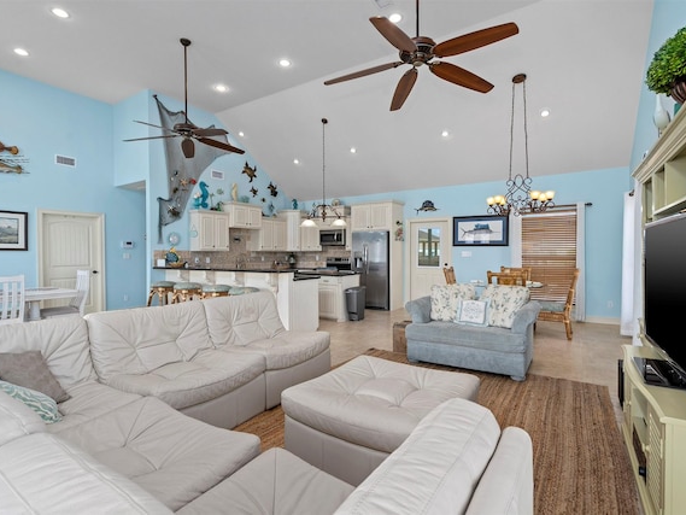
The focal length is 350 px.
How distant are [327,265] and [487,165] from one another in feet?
13.5

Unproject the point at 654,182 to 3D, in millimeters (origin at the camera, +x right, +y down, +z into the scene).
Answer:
(1955, -470, 2189)

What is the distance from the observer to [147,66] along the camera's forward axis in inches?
196

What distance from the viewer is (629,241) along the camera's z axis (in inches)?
200

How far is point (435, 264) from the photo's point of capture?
751 cm

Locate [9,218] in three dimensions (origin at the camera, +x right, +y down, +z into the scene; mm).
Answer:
(-4734, -547, 5120)

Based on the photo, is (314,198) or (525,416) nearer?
(525,416)

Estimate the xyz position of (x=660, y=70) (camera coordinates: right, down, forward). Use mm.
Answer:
(1442, -849, 1583)

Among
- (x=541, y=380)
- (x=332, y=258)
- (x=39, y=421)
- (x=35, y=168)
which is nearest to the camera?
(x=39, y=421)

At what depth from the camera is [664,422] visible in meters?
1.30

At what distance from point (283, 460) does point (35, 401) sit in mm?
1253

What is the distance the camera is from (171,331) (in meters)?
2.69

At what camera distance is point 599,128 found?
5120mm

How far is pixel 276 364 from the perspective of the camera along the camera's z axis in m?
2.80

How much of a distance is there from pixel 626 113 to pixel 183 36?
588cm

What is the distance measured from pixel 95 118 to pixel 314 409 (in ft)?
21.3

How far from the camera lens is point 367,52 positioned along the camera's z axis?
4.54 metres

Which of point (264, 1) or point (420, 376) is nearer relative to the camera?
point (420, 376)

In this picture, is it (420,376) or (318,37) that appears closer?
(420,376)

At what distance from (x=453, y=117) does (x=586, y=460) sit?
4806 millimetres

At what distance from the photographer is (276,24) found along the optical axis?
396cm

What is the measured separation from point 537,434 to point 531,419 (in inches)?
9.1

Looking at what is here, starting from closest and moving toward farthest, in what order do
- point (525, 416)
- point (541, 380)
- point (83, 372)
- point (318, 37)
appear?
point (83, 372) → point (525, 416) → point (541, 380) → point (318, 37)
